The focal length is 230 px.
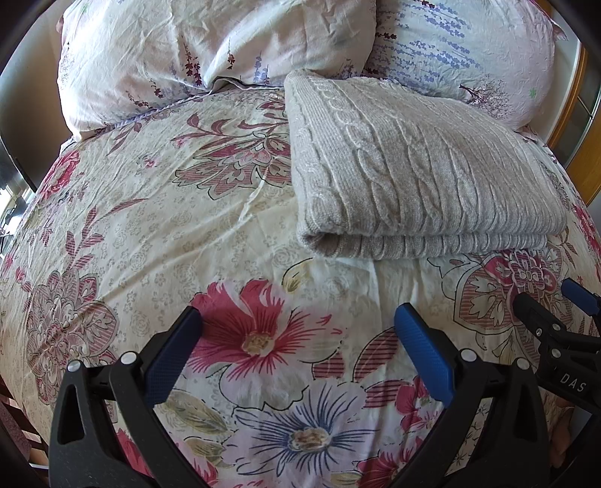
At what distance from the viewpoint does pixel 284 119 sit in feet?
0.745

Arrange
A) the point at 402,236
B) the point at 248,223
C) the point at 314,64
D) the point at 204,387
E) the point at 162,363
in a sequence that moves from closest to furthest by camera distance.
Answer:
the point at 162,363
the point at 204,387
the point at 402,236
the point at 248,223
the point at 314,64

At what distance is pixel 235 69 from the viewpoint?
9.14 inches

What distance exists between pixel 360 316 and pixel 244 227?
9.4 centimetres

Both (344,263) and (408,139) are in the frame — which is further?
(344,263)

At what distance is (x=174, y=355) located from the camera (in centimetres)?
8.2

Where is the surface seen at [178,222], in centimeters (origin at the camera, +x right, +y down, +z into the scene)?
(-9.1, -1.7, 15.6)

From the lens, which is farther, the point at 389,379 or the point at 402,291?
the point at 402,291

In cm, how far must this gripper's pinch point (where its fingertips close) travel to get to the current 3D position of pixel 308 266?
2.4

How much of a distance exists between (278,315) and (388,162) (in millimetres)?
101

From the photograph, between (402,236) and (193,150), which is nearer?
(402,236)

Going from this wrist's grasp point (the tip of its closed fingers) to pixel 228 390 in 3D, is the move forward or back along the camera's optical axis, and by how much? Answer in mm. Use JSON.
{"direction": "back", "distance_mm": 31}

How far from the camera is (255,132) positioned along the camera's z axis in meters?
0.213

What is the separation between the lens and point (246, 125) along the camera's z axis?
0.223 metres

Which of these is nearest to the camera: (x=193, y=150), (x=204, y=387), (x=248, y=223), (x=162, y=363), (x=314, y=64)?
(x=162, y=363)

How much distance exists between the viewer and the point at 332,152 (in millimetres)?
115

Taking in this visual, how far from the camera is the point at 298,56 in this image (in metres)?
0.219

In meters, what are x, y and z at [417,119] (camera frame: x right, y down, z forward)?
(0.077, -0.083, 0.120)

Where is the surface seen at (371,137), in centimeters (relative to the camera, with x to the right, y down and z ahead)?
(3.9, -5.9, 11.1)

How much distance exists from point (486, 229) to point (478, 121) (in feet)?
0.431

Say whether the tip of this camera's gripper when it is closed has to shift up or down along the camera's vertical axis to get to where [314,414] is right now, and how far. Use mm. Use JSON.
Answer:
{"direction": "down", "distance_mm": 50}

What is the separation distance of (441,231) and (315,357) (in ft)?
0.329

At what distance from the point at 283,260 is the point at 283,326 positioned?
0.132ft

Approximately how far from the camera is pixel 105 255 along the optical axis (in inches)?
5.41

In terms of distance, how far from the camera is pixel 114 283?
0.414 feet

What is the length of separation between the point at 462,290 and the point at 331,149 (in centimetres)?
12.4

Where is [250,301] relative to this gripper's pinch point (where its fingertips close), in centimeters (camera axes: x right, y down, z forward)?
(-2.7, -0.3, -0.4)
